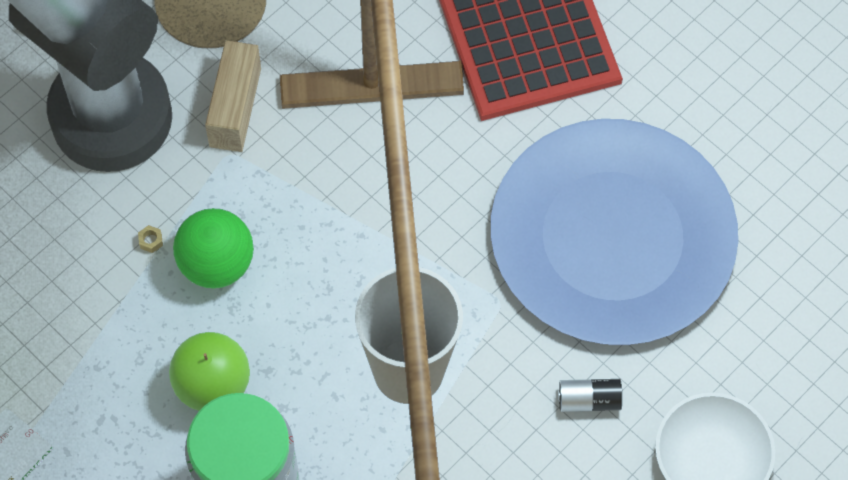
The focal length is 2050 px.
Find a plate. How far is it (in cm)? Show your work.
Location: (614, 231)
Opposite edges: (491, 232), (737, 232)
Size in the image = 737 - 491 = 246 px
Physical size ≈ 20.8 cm
Depth = focal length * physical size / size in the image = 2050 * 20.8 / 246 = 173.3 cm
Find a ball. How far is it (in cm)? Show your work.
Location: (213, 248)
Opposite edges: (173, 248), (253, 248)
Size in the image = 253 - 173 = 80 px
Physical size ≈ 6.6 cm
Depth = focal length * physical size / size in the image = 2050 * 6.6 / 80 = 169.1 cm
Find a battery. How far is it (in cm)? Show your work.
Location: (590, 395)
Opposite edges: (558, 395), (622, 394)
Size in the image = sqrt((622 - 558)^2 + (395 - 394)^2) = 64 px
Physical size ≈ 5.2 cm
Depth = focal length * physical size / size in the image = 2050 * 5.2 / 64 = 166.6 cm
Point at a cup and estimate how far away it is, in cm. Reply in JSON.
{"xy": [387, 332], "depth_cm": 140.1}
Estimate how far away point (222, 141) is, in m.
1.767
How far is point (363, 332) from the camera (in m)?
1.339
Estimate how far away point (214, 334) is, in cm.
165.9
